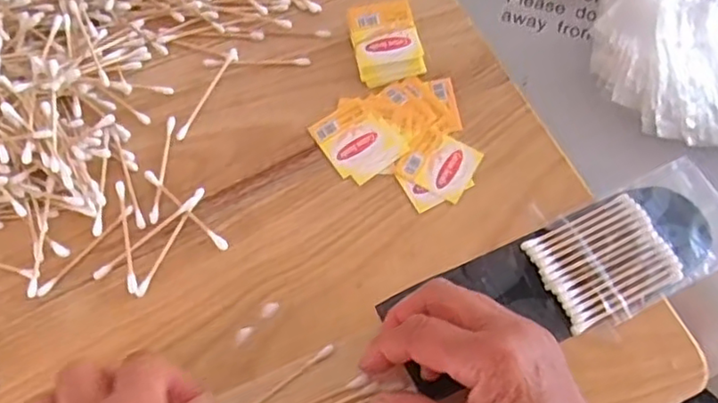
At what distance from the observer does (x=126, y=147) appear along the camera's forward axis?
0.387 metres

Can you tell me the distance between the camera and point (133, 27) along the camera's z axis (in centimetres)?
41.5

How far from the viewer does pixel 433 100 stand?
398 millimetres

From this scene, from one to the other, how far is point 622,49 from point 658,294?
18.3 centimetres

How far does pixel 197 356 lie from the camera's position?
33.6 cm

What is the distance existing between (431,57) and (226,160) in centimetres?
15.0

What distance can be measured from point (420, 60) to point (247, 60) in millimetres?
114

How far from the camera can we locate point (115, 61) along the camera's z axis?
403 millimetres

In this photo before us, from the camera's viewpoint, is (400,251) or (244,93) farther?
(244,93)

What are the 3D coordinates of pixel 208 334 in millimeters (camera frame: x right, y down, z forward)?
(-82, 72, 342)

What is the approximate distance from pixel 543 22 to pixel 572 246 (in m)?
0.213

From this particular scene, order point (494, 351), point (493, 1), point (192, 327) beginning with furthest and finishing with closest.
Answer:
1. point (493, 1)
2. point (192, 327)
3. point (494, 351)

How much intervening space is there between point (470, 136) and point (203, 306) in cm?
19.1

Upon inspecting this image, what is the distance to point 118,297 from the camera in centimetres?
35.5

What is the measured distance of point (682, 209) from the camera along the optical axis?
0.370 m

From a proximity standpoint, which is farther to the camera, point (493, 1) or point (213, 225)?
point (493, 1)

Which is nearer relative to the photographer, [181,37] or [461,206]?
[461,206]

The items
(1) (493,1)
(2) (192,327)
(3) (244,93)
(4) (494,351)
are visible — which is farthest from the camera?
(1) (493,1)

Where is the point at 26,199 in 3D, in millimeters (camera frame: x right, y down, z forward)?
(-194, -1, 362)

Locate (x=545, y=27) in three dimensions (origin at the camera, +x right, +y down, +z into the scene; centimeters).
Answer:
(14.6, -13.6, 48.9)

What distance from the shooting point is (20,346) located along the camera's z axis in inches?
13.55

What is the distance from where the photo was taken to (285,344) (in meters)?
0.340

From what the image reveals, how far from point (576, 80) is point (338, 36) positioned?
7.09 inches
